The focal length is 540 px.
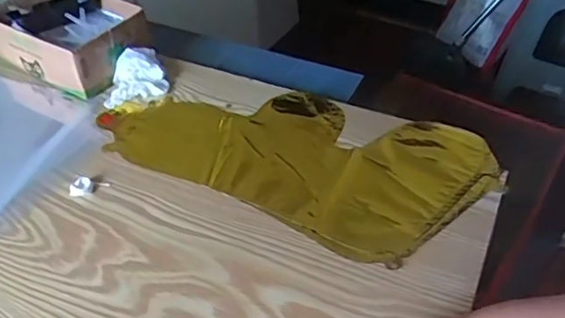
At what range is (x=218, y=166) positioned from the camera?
0.60m

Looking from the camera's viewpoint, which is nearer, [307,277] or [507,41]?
[307,277]

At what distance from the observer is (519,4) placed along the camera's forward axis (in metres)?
2.42

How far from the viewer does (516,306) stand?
1.149ft

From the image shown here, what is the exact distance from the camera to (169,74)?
74.1 centimetres

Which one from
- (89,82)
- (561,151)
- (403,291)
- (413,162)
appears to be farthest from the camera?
(561,151)

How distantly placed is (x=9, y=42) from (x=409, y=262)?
56.6cm

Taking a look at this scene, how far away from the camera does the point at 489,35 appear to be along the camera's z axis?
97.14 inches

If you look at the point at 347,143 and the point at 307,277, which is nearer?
the point at 307,277

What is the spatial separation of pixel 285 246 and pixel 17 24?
0.46m

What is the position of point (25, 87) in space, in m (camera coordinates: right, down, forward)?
(-0.346, -0.096, 0.744)

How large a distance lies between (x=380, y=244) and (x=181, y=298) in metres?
0.19

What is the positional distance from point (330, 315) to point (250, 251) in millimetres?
100

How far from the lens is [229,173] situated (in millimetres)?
597

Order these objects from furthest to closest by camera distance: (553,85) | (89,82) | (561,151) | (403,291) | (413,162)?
(553,85) > (561,151) > (89,82) > (413,162) > (403,291)

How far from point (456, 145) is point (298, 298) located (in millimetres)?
282

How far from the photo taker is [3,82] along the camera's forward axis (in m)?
0.75

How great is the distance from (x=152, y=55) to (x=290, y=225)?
1.091 feet

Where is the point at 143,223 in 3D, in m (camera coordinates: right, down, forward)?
(-0.137, 0.063, 0.542)

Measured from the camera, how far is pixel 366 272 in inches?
19.43

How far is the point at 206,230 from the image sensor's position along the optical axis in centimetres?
53.4

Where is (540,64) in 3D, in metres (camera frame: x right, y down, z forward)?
(1.114, -0.409, 2.310)

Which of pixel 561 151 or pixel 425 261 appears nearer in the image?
pixel 425 261
